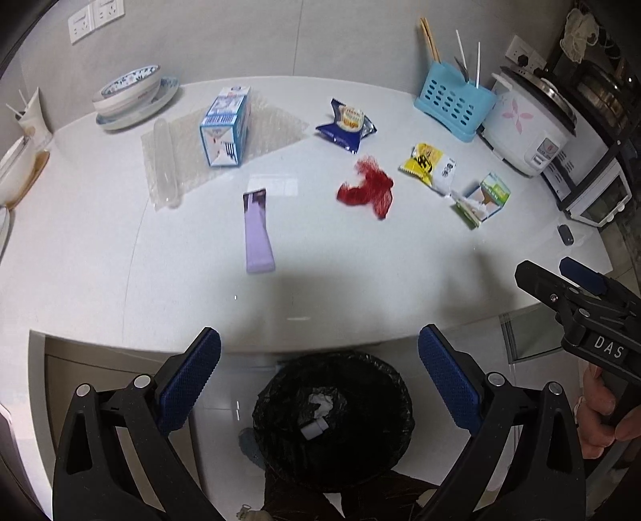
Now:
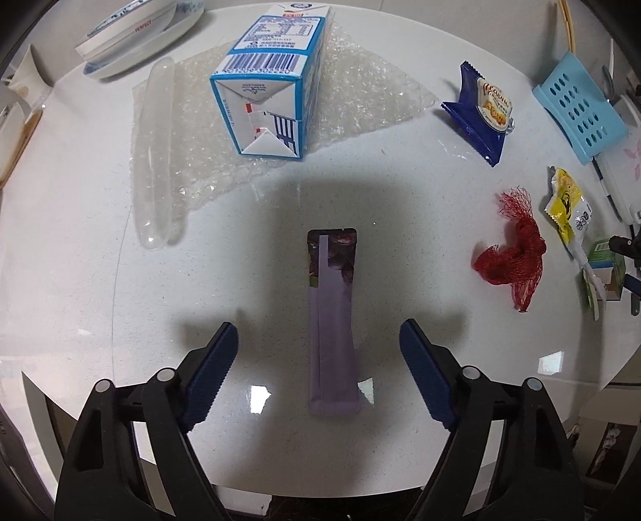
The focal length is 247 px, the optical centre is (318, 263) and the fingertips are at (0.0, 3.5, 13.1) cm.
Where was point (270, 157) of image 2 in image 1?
[224, 166]
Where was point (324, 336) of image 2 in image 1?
[252, 233]
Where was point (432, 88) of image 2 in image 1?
[314, 121]
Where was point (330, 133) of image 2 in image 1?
[254, 153]
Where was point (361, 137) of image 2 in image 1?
[270, 153]
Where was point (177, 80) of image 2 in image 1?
[170, 132]
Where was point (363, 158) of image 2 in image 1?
[271, 162]
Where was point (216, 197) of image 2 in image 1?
[198, 186]
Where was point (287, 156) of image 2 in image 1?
[232, 164]
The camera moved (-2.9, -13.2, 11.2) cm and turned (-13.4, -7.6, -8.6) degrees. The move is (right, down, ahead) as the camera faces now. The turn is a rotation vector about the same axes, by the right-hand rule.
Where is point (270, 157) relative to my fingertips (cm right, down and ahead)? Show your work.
Match in image 1: (224, 166)
Lens distortion: too large to triangulate
Depth ≈ 14.4 cm
Right of the camera ≈ -3.0 cm
Down from the camera ≈ -6.7 cm
From the fingertips = (right, down, depth) − fingertips = (-3.0, -6.7, 14.4) − (0.0, 3.5, 13.1) = (-3.0, -10.2, 1.3) cm
Between the fingers? no
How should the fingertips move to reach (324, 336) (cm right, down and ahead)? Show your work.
Match in image 1: (252, 233)
Lens distortion: small
Without the rotation = (252, 233) rotated by (13.4, 7.6, 8.6) degrees = (293, 166)
Disparity in y = 166 − 336 = -170 px
Pixels from centre = 166 − 263 = -97 px
Depth = (focal length × move down − pixels from centre × move ahead) ÷ disparity = (247 × (-13.2) − (-97) × 11.2) ÷ (-170) = (-3260.4 − (-1086.4)) ÷ (-170) = -2174 ÷ (-170) = 12.8 cm
Right of the camera = (x − centre x) × depth ÷ focal length = (324 − 318) × 12.8 ÷ 247 = 0.3 cm
Down from the camera = (y − centre y) × depth ÷ focal length = (336 − 263) × 12.8 ÷ 247 = 3.8 cm
From the fingertips = (right, down, depth) − fingertips = (0.3, 3.8, 12.8) − (0.0, 3.5, 13.1) = (0.3, 0.3, -0.3) cm
Between the fingers? yes
